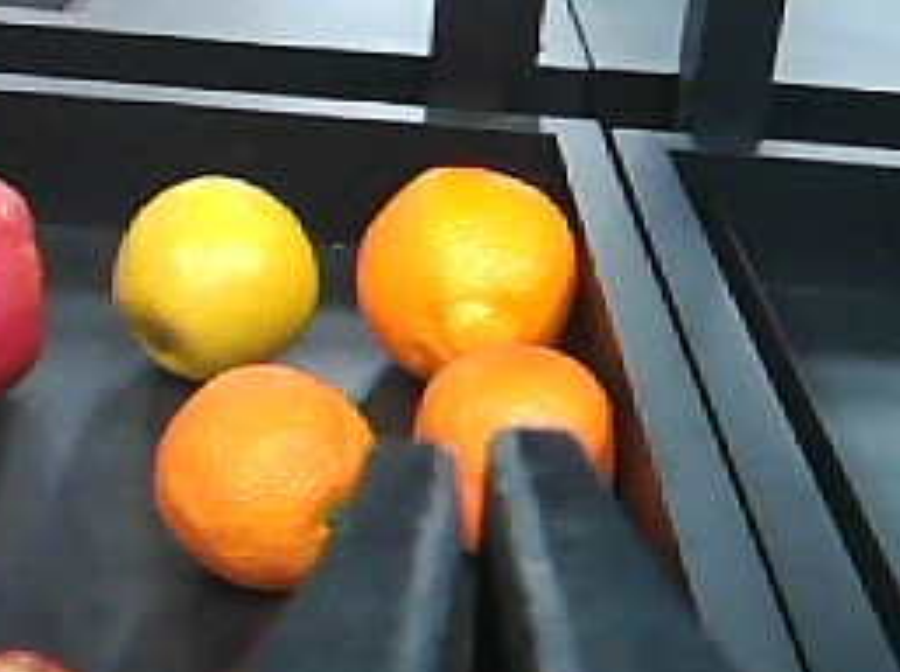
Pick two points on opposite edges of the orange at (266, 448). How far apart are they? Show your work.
Actual size ≈ 6.9 cm
Edges: (208, 564), (304, 373)
Size in the image = √((304 − 208)² + (564 − 373)²) = 214 px
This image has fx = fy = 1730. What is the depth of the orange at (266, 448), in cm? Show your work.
Depth = focal length × actual size / size in the image = 1730 × 6.9 / 214 = 55.8 cm
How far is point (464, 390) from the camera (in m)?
0.606
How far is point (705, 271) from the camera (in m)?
0.718
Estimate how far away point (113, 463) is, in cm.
65.3
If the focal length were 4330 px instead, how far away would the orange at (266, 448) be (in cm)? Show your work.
Depth = focal length × actual size / size in the image = 4330 × 6.9 / 214 = 139.6 cm
